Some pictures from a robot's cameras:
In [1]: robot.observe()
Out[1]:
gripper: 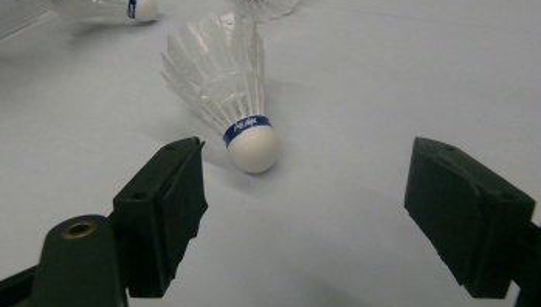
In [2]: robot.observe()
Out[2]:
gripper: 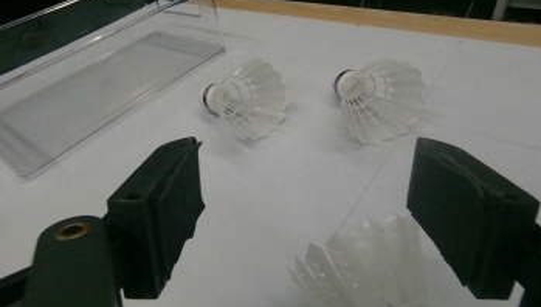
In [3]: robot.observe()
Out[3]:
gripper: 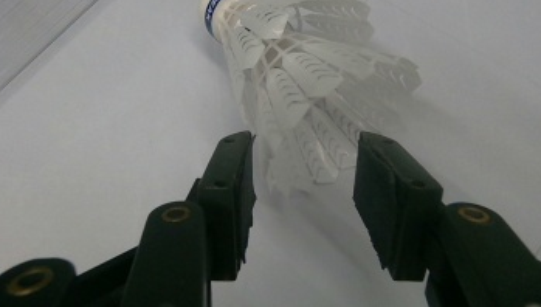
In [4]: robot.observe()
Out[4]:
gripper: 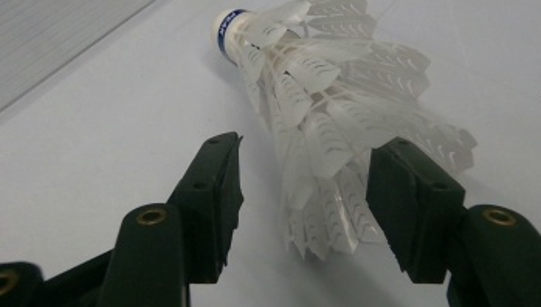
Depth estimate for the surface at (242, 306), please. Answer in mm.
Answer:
Roughly 123 millimeters.
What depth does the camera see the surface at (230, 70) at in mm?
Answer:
Roughly 179 millimeters.
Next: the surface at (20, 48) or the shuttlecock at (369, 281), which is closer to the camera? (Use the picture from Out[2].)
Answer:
The shuttlecock at (369, 281).
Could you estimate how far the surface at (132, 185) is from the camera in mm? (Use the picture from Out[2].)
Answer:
Roughly 73 millimeters.
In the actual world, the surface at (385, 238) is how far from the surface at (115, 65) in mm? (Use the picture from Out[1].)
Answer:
Roughly 240 millimeters.
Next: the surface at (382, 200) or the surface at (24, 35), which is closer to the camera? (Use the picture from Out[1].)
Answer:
The surface at (382, 200).
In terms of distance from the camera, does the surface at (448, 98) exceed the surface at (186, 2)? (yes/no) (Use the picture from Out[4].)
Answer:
No.
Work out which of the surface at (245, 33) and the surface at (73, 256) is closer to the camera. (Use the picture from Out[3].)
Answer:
The surface at (245, 33).
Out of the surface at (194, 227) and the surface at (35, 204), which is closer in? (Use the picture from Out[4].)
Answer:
The surface at (194, 227).
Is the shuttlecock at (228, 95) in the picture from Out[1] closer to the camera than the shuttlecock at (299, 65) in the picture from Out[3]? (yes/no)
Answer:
No.
